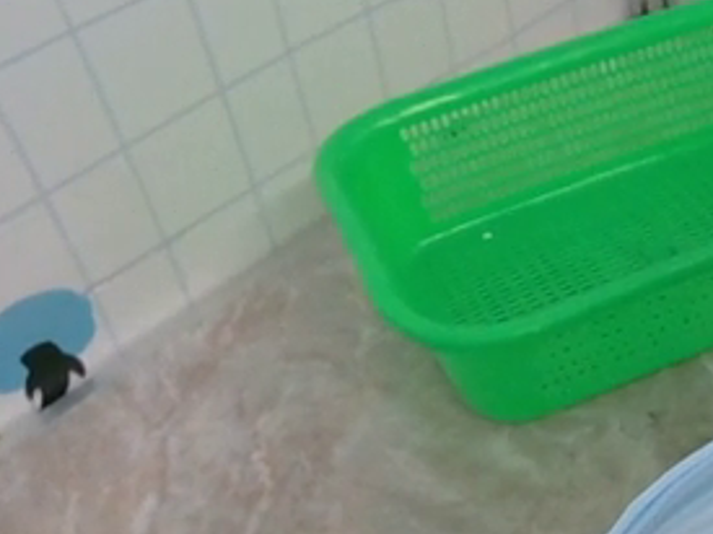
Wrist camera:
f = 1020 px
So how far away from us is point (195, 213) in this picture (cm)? About 74.3 centimeters.
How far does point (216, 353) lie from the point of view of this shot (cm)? Roughly 68.2 centimeters from the viewpoint.
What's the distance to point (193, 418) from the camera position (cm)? Depth: 63.4 centimeters.
